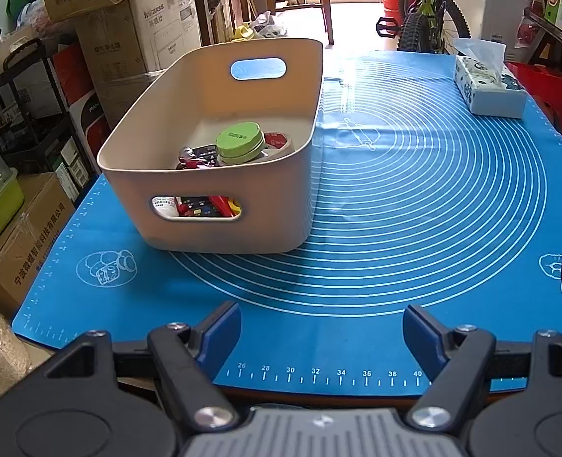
### How long would a straight line from the spot at pixel x=129, y=100 to the tissue box at x=488, y=90 be? Reply in plain English. (Use "missing" if it's out of view.)
Between the spot at pixel x=129, y=100 and the tissue box at x=488, y=90, the distance is 42 in.

### Give a pixel on a beige plastic bin, and its distance along the optical axis in inches. (Use "missing" if it's out of view.)
x=294, y=174, 11 in

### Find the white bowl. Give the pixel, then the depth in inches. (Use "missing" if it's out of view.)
missing

### Quick one: depth of the green-lidded jar? Reply in plain English. (Use "missing" if it's out of view.)
Judging by eye, the green-lidded jar is 14 in from the camera.

### distance from camera to the blue mat at x=423, y=219? Reply in plain English. (Use "missing" if it's out of view.)
From where the picture was taken, the blue mat at x=423, y=219 is about 14 in away.

